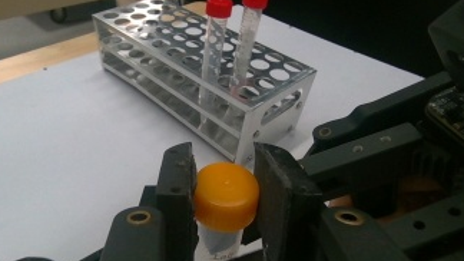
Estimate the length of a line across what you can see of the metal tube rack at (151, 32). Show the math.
Physical size: about 25.7 cm
Edge pixels: (97, 33), (294, 124)
Size in the image = sqrt((294 - 97)^2 + (124 - 33)^2) = 217 px
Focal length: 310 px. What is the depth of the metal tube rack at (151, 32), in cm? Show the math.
Distance = focal length * physical size / size in the image = 310 * 25.7 / 217 = 36.7 cm
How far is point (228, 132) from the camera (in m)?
0.294
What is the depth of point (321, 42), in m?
0.511
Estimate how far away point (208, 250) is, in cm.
10.2
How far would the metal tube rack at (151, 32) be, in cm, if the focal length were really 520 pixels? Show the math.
Distance = focal length * physical size / size in the image = 520 * 25.7 / 217 = 61.6 cm
